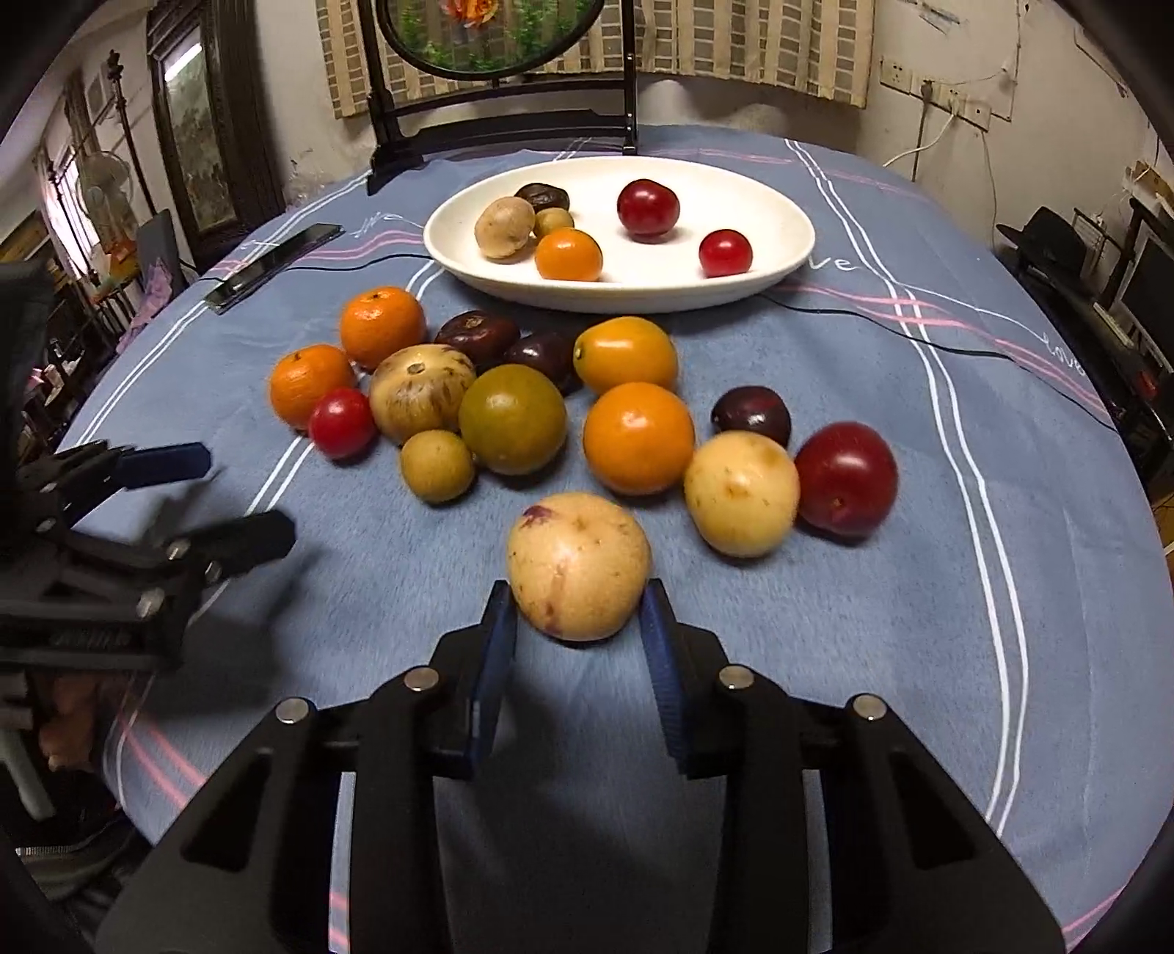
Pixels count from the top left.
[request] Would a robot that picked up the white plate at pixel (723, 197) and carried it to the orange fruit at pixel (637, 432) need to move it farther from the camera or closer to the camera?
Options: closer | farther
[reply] closer
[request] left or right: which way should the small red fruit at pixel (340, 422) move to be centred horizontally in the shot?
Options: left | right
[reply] right
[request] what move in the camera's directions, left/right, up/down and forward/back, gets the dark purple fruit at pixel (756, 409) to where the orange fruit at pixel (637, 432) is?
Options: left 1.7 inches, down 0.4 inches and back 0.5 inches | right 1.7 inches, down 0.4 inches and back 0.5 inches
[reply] left 1.7 inches, down 0.4 inches and back 0.5 inches
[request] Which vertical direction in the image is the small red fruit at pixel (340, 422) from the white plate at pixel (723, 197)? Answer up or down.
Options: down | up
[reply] down
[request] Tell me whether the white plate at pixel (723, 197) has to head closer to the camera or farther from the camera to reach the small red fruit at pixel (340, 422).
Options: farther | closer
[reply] closer
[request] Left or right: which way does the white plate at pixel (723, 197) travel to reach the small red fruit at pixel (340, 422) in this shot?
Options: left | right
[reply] left
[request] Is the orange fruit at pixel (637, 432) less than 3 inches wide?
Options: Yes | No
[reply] Yes
